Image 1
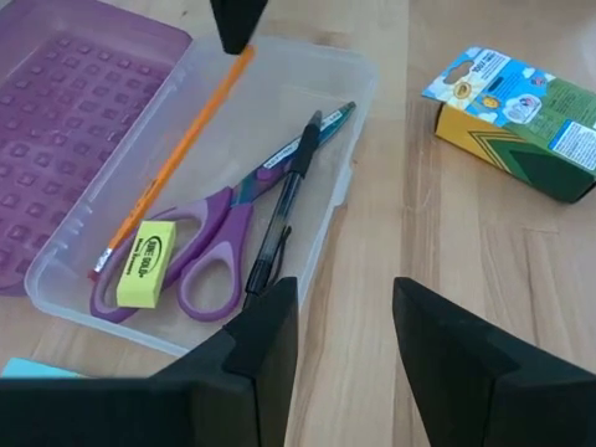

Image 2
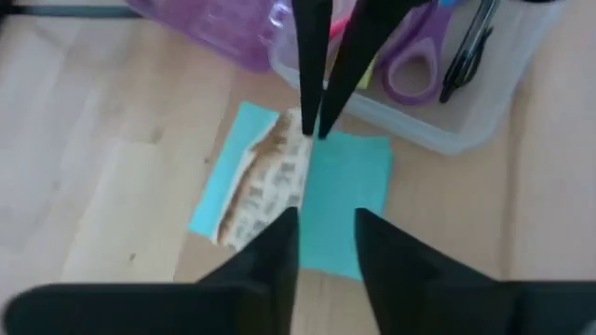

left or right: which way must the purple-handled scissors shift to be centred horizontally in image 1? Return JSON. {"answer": "right"}
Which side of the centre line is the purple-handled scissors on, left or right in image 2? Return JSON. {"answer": "right"}
